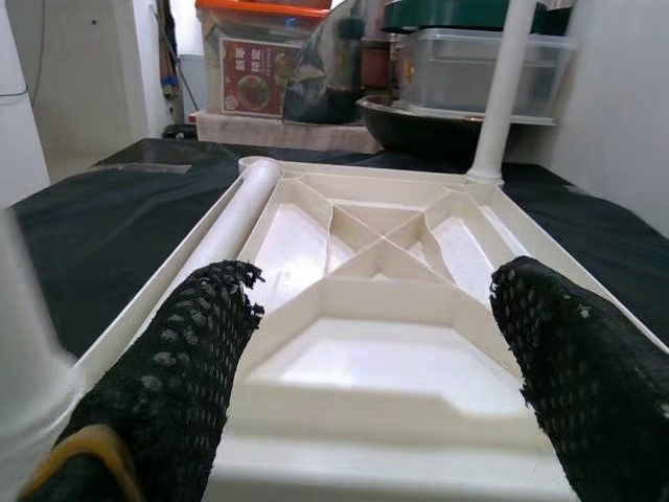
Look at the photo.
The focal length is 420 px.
At what distance from the camera does point <200, 486> appear? Tell me briefly. -> From the lens, point <200, 486> is about 70 mm away.
At what distance from the camera does point <194, 445> appear? Tell me briefly. -> From the lens, point <194, 445> is about 65 mm away.
At what distance from the camera does point <316, 35> appear? Tell me briefly. -> From the lens, point <316, 35> is about 1064 mm away.
At what distance from the camera does point <284, 241> appear? Tell me briefly. -> From the lens, point <284, 241> is about 439 mm away.
At what distance from the camera does point <158, 382> appear? Tell me briefly. -> From the lens, point <158, 382> is about 61 mm away.
At what distance from the camera does point <89, 178> appear? Tell me briefly. -> From the lens, point <89, 178> is about 607 mm away.
How far is point <455, 350> from me, looking through this camera? Tell me briefly. -> Along the camera's viewing axis, point <455, 350> is 299 mm out.
What distance is there between point <158, 382> and point <455, 350>? Tell me briefly. -> The vector from point <158, 382> to point <455, 350> has a length of 267 mm.
